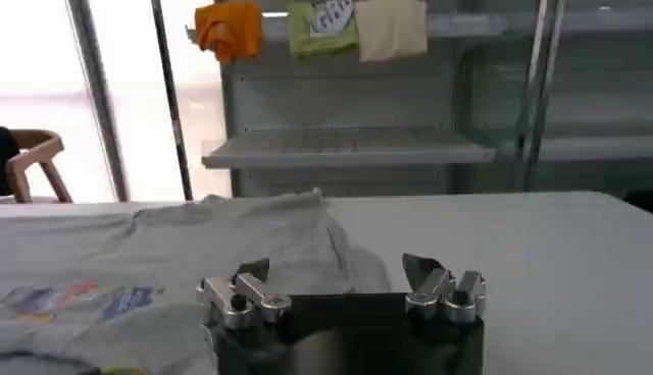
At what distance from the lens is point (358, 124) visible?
137.9 cm

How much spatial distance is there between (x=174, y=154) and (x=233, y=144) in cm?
64.7

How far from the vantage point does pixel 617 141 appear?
108.9cm

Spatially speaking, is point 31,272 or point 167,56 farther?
point 167,56

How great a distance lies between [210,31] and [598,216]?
3.143 ft

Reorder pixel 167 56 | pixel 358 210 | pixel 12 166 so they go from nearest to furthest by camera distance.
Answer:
pixel 358 210, pixel 167 56, pixel 12 166

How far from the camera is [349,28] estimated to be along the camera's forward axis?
91.5 cm

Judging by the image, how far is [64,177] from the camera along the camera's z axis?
176.2 centimetres

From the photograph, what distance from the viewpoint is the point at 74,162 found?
1.731 m

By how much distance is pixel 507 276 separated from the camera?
0.302 metres

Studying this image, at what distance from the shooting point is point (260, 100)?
1.353m

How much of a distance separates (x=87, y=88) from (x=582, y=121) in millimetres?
2193

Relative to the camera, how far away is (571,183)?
1.382 metres

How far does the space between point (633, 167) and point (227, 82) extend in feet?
5.504

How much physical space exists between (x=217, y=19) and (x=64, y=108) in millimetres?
1240

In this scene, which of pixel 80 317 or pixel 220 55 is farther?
pixel 220 55

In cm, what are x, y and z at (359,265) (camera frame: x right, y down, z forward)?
(2.8, 6.9, 32.7)

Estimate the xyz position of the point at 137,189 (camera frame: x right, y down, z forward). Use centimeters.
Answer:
(-100.1, -2.5, 173.8)

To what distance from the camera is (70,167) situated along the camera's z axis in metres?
1.741

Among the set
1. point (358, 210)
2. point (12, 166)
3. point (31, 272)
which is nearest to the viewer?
point (31, 272)

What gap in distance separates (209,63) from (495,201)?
1416 mm

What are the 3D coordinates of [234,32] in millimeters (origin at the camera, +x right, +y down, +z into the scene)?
(-262, -440, 914)

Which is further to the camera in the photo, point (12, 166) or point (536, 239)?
point (12, 166)
